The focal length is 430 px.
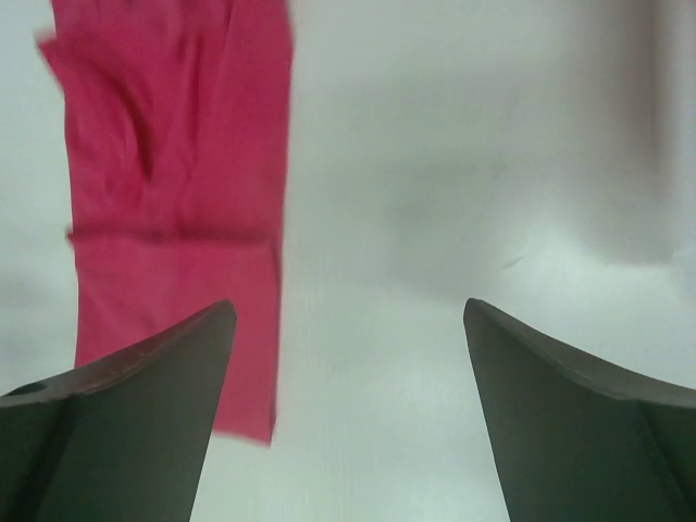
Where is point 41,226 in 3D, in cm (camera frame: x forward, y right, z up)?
(43.2, -32.7, 3.3)

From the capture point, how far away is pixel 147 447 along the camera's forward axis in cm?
8.9

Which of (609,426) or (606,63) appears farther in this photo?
(606,63)

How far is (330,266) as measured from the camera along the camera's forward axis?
0.368m

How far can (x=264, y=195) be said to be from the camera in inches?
14.49

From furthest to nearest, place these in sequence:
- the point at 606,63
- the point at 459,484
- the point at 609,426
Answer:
1. the point at 459,484
2. the point at 606,63
3. the point at 609,426

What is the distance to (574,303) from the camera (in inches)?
12.93

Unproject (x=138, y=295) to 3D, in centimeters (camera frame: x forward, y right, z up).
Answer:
(40.0, -20.8, -3.5)

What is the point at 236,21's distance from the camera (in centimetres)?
35.5

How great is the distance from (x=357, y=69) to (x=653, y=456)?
34.8cm

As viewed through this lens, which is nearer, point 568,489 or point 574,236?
point 568,489

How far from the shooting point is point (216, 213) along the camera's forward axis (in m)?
0.376

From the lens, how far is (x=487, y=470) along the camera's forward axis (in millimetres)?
350

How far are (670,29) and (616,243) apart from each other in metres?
0.150

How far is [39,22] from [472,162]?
444mm

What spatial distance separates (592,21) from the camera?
0.311 m

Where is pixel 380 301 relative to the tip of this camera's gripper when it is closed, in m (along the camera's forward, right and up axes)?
(0.212, 0.022, -0.019)

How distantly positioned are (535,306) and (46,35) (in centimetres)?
52.3

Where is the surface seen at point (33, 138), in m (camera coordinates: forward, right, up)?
(0.427, -0.331, 0.122)

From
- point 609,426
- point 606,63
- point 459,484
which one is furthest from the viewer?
point 459,484

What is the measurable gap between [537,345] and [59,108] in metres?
0.495

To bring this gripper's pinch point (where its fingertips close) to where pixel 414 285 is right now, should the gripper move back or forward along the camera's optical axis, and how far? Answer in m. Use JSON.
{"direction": "forward", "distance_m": 0.204}

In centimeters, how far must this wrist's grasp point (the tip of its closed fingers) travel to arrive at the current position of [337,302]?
22.1

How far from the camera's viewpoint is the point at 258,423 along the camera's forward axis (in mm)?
379

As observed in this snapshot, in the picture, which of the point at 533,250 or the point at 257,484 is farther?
the point at 257,484

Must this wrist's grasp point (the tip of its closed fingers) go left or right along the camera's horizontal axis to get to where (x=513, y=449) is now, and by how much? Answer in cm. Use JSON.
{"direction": "right", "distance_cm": 4.2}

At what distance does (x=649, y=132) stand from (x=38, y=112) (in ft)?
1.808
